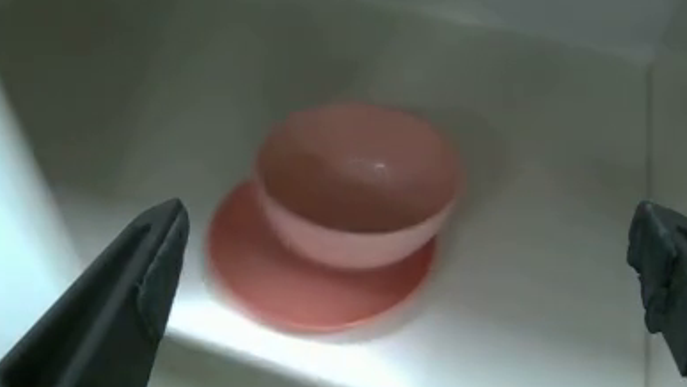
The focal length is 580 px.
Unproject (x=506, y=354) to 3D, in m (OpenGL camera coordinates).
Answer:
(0.106, -0.105, -0.366)

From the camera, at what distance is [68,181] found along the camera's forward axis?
0.480m

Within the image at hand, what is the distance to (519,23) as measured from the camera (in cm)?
66.1

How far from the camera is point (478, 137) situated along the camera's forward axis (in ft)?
1.672

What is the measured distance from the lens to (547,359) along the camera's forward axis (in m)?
0.363

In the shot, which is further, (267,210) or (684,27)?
(684,27)

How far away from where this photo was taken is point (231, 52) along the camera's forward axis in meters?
0.597

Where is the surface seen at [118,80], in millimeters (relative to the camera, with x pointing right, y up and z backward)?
(-215, 106, -569)

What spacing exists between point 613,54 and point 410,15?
21.8 cm

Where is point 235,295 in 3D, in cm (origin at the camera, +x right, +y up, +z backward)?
(-7.4, -7.0, -39.4)

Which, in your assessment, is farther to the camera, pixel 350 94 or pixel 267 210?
pixel 350 94

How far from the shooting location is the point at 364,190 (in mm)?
442

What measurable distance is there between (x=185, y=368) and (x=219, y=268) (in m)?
0.312

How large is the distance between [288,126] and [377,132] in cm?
6.7

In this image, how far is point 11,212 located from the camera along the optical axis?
0.313m

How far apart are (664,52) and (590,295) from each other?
35.0cm

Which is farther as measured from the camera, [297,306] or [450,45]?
[450,45]

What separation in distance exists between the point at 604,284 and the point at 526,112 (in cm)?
19.3

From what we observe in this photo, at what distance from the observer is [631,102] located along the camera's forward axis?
0.549m

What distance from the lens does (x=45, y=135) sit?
520mm

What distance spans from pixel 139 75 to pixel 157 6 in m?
0.123
